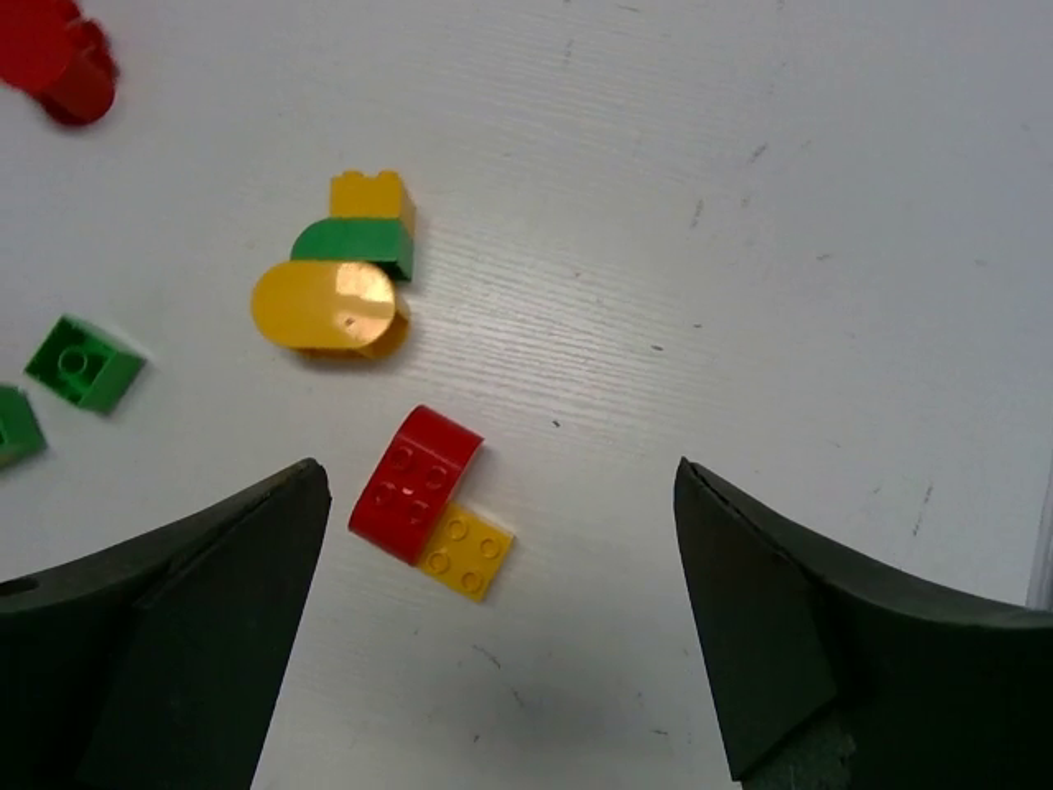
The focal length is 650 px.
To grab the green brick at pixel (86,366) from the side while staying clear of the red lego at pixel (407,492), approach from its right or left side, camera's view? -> Left
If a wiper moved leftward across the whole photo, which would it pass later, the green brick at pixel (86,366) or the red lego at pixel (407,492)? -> The green brick
